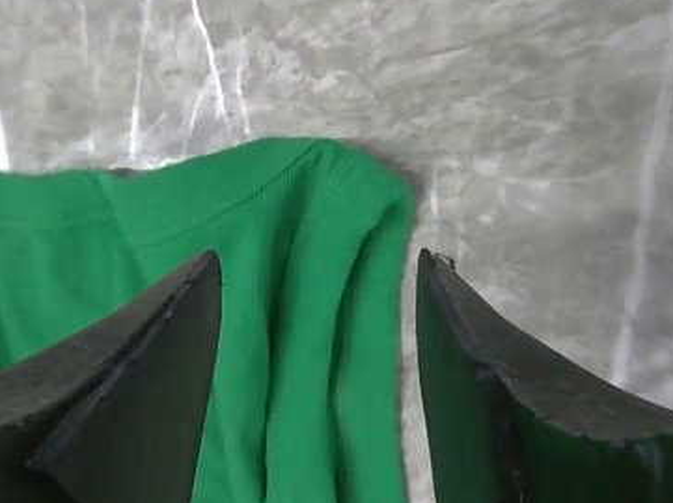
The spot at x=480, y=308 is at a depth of 11.4 cm.
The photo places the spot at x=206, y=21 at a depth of 28.2 cm.
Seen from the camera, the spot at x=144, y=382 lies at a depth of 9.7 cm.
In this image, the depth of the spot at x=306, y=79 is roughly 27.7 cm.
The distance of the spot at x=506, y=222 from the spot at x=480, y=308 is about 16.2 cm.
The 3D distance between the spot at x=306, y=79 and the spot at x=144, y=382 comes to 19.9 cm.
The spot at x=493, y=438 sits 7.3 cm from the camera.
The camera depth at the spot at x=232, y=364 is 27.3 cm.
